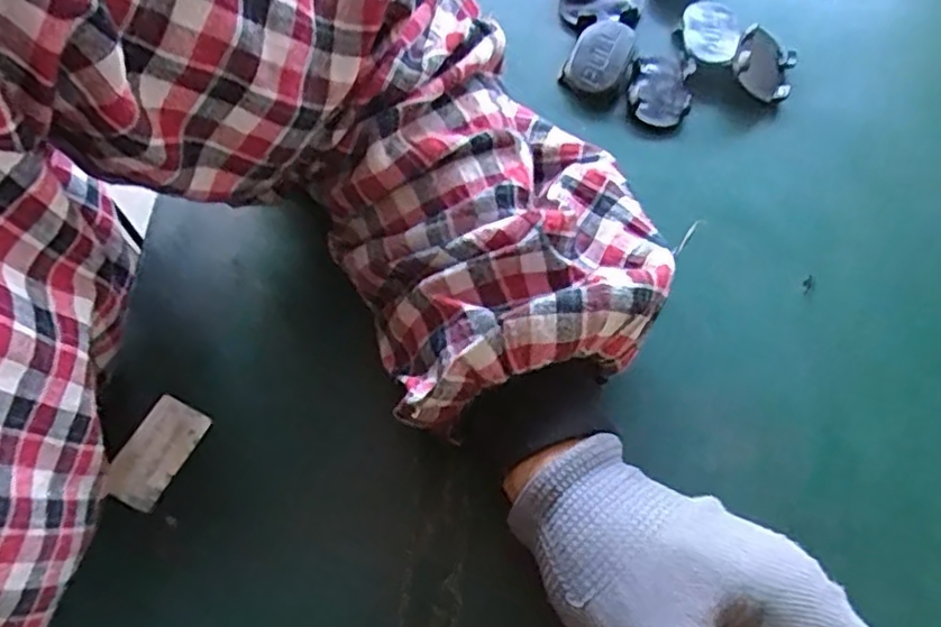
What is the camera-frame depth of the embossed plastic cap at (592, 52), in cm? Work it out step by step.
Edge pixels: (620, 21), (581, 95)
Real size across the view: about 4.2 cm
Size in pixels = sqrt((620 - 581)^2 + (95 - 21)^2) = 84 px
Focal length: about 720 px
Depth = focal length * real size / size in pixels = 720 * 4.2 / 84 = 36.0 cm
